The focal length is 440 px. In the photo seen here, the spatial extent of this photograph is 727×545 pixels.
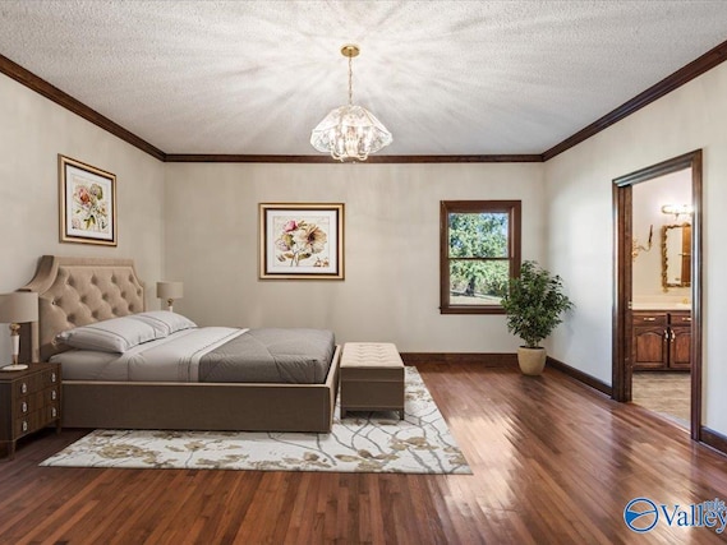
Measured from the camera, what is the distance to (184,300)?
5.61 m

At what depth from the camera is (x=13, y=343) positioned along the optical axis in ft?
9.28

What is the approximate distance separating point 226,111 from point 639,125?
3649mm

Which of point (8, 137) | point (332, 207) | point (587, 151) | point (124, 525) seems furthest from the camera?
point (332, 207)

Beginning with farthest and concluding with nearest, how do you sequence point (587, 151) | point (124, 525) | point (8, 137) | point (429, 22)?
1. point (587, 151)
2. point (8, 137)
3. point (429, 22)
4. point (124, 525)

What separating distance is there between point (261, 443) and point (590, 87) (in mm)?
3718

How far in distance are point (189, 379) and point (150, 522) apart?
1.19m

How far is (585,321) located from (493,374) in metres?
1.15

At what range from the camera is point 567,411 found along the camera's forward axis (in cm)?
383

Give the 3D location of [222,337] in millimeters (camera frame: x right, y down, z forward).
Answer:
(-1293, 598, 3994)

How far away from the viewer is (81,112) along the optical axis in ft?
12.7

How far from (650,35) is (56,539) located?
4.23 metres

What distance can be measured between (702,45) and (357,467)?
347 centimetres

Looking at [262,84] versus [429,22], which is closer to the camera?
[429,22]

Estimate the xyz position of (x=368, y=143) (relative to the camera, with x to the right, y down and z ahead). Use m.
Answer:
(0.03, -0.92, 3.13)

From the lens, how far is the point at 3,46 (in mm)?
2827

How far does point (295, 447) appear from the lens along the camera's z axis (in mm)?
2946

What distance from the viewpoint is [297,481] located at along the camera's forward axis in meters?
2.49

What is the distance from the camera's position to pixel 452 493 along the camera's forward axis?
238cm

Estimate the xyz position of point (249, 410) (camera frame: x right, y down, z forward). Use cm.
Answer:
(-82, 99, 313)

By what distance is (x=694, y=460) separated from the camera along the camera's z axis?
2875 mm

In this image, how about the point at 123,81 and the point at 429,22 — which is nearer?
the point at 429,22

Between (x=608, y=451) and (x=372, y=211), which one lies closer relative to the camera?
(x=608, y=451)
